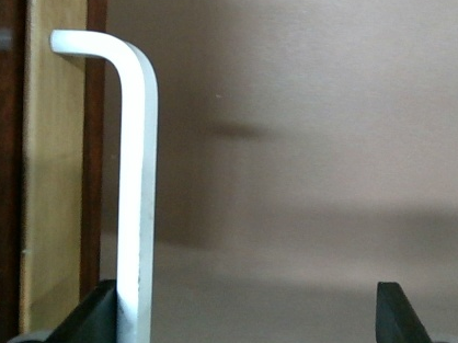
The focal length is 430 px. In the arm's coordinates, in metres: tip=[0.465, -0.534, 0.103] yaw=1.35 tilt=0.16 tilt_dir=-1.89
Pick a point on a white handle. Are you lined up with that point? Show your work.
White handle: at (134, 203)
Going straight down, the gripper lands at: (290, 214)
Offset right in the picture ≈ -0.030 m
Offset up in the picture ≈ 0.041 m
Picture right, in the arm's axes = (cos(yaw), sin(yaw)) = (cos(1.35), sin(1.35)) = (0.219, 0.976)
Picture up, in the arm's axes = (-sin(yaw), cos(yaw)) = (-0.976, 0.219)
Move = offset right × picture right + offset up × picture up = -0.030 × (0.219, 0.976) + 0.041 × (-0.976, 0.219) = (-0.047, -0.020) m
New position = tip + move = (0.465, -0.534) + (-0.047, -0.020) = (0.418, -0.554) m
Length of the move = √((-0.047)² + (-0.020)²) = 0.051 m
Lined up (within 0.02 m)? 0.051 ≥ 0.02, so no
